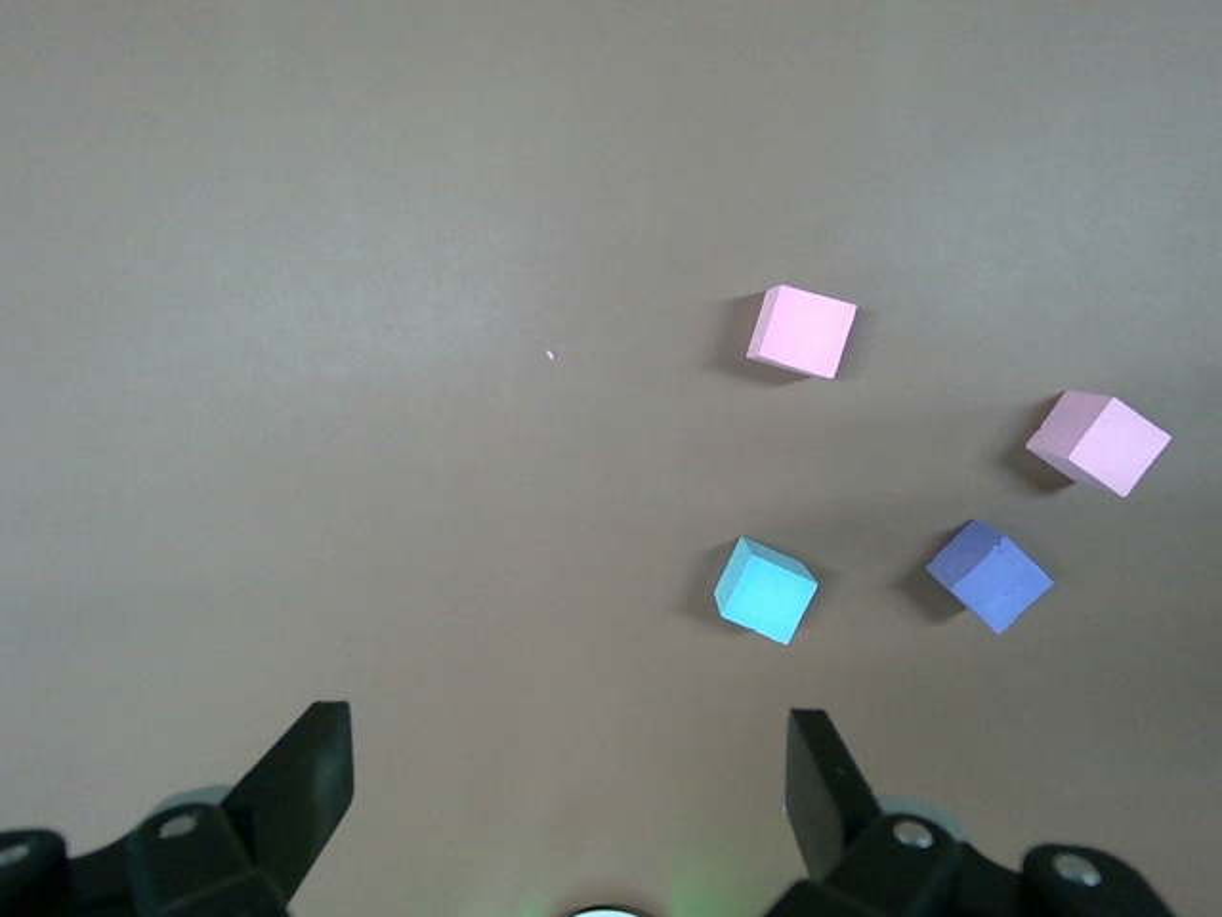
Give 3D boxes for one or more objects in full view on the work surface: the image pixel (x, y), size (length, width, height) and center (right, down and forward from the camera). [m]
pink cube: [1095, 440], [0.070, 0.069, 0.064], [0.398, -0.013, 0.613] m
blue cube: [980, 566], [0.072, 0.064, 0.059], [0.321, 0.097, 0.634] m

